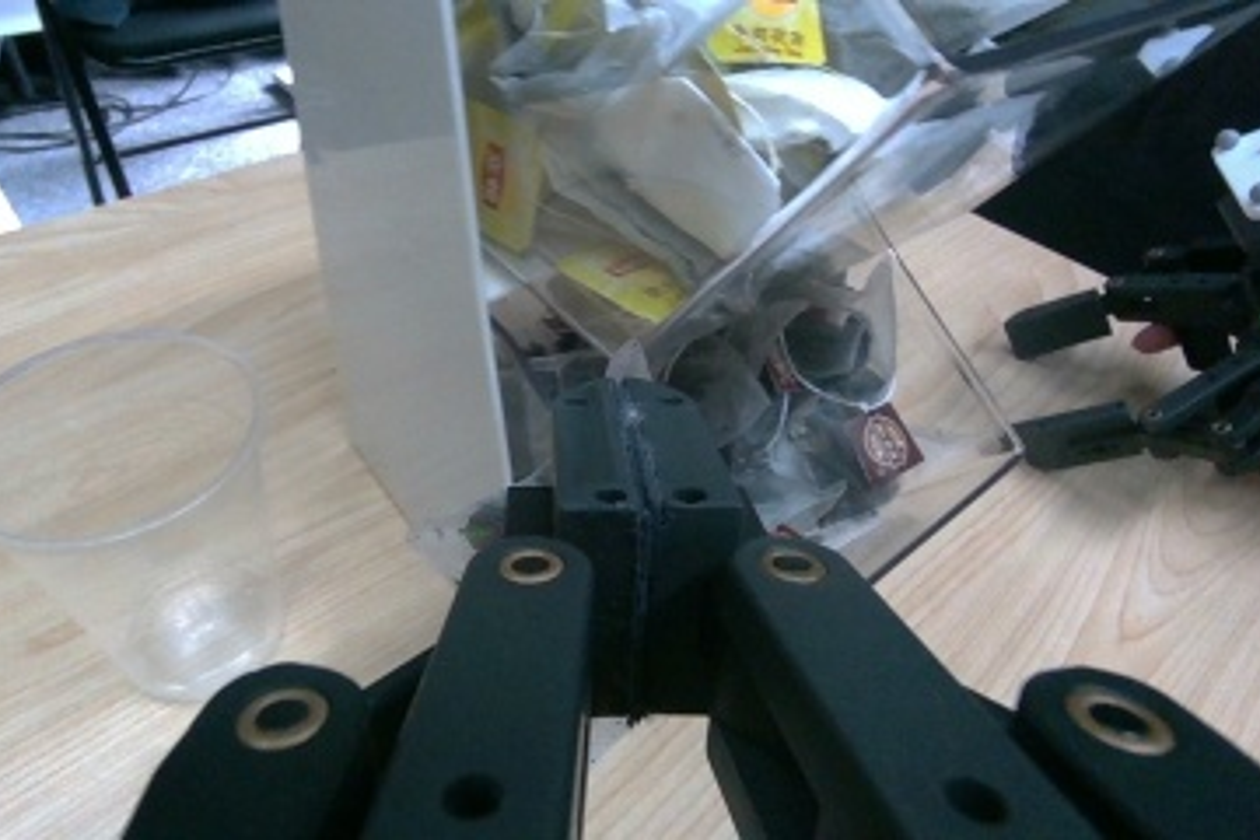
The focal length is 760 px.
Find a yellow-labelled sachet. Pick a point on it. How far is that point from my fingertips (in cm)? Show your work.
Where the fingertips would meet: at (610, 471), depth ≈ 11.4 cm
Yellow-labelled sachet: at (614, 271), depth ≈ 16.4 cm
Ahead = object depth - fingertip depth = 16.4 - 11.4 = 5.0 cm
Right of the fingertips ≈ 0.5 cm
Down from the fingertips ≈ -4.0 cm
Straight-line distance = sqrt(ahead^2 + right^2 + down^2) = sqrt(5.0^2 + 0.5^2 + (-4.0)^2) = 6.4 cm
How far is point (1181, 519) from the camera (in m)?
0.31
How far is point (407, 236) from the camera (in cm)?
18.1
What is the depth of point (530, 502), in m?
0.10
